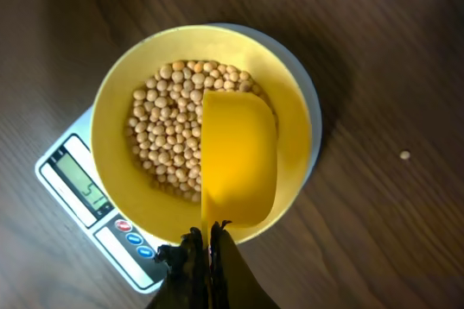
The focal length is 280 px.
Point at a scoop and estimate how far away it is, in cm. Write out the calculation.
Location: (238, 129)
Opposite edges: (239, 92), (239, 226)
Span in pixels = 226 - 92 = 134 px
Actual span: about 5.4 cm
Depth = focal length * actual span / span in pixels = 280 * 5.4 / 134 = 11.3 cm
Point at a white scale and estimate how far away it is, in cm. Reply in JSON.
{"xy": [66, 168], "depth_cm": 23.3}
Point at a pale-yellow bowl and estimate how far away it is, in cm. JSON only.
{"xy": [163, 215], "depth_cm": 17.7}
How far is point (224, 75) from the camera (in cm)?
17.4
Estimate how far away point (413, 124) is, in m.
0.209
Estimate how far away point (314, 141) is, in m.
0.187
